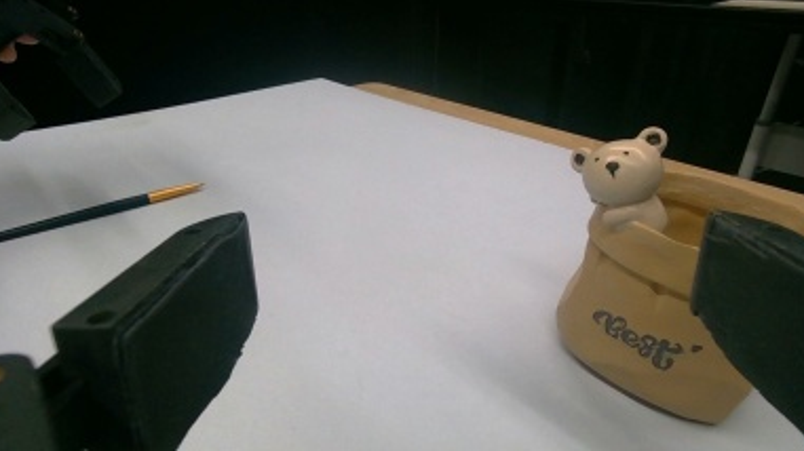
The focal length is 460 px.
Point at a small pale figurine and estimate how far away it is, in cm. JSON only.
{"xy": [621, 169], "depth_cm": 16.3}
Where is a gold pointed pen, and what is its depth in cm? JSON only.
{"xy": [167, 192], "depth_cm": 35.0}
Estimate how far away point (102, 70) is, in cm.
33.1
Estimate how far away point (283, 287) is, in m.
0.256
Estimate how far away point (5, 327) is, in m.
0.226
